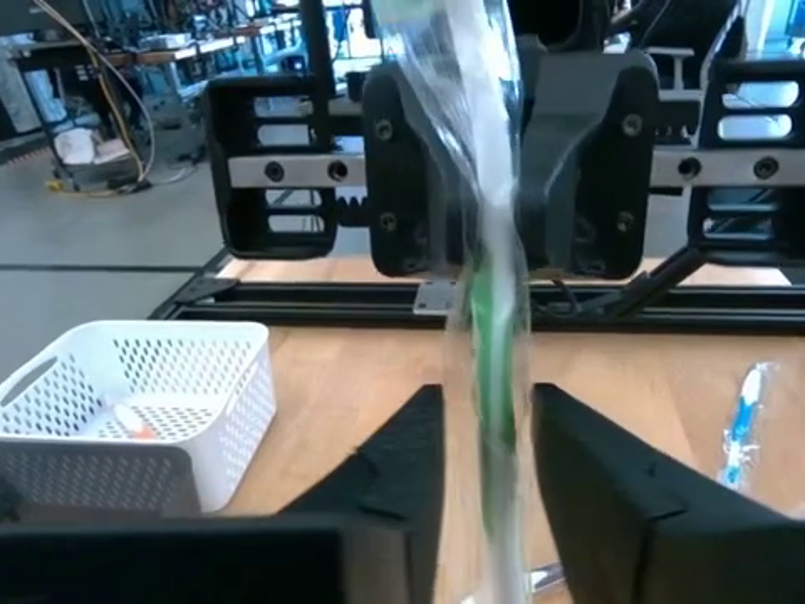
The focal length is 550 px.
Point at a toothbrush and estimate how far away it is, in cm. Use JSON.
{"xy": [737, 437], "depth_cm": 43.4}
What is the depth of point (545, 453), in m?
0.093
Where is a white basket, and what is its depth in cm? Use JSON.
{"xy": [181, 369], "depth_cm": 51.0}
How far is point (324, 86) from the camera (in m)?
0.168
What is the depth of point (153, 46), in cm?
419.5
